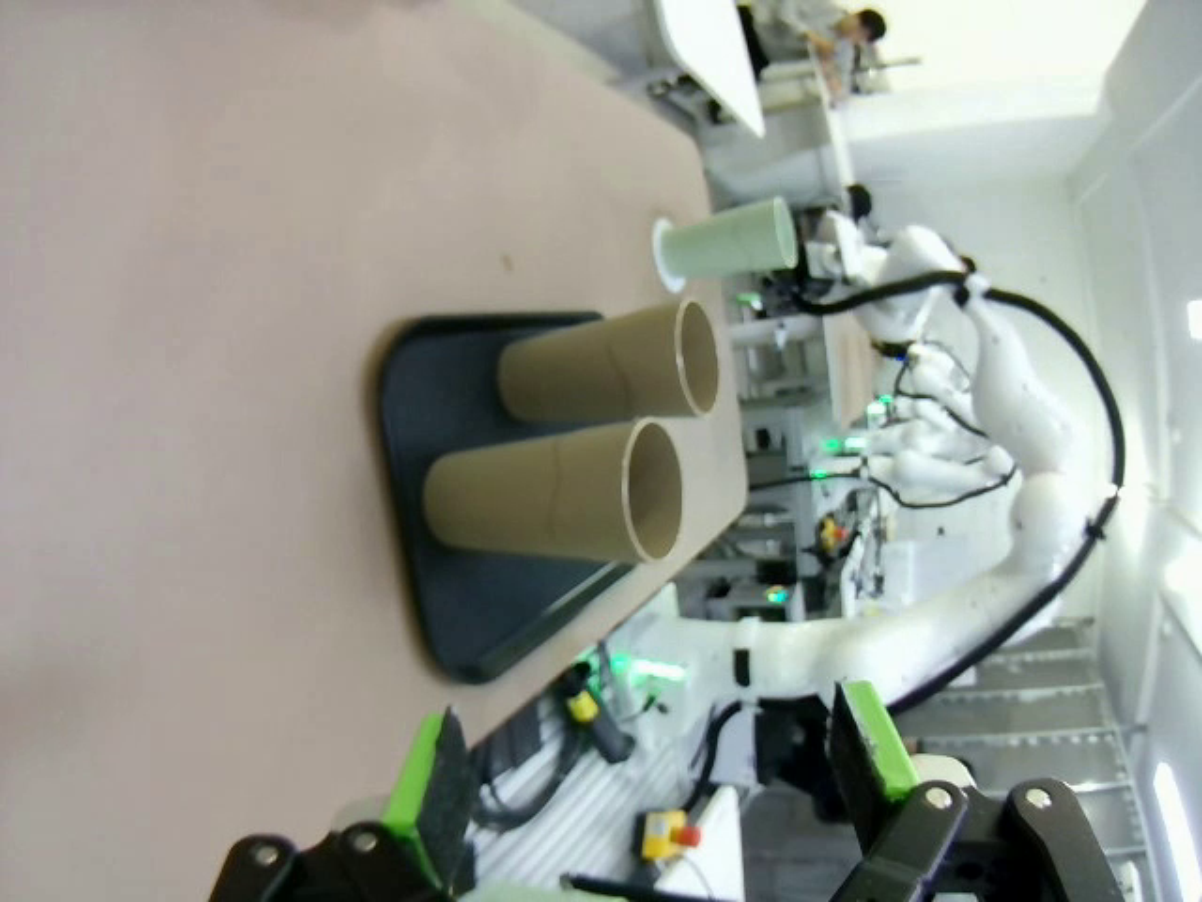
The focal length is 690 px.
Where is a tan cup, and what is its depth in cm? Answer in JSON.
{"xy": [594, 493], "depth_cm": 37.1}
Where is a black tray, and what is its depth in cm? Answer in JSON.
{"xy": [491, 609], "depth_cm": 50.6}
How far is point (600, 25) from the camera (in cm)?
288.8
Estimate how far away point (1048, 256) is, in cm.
390.6
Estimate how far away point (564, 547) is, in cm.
39.8
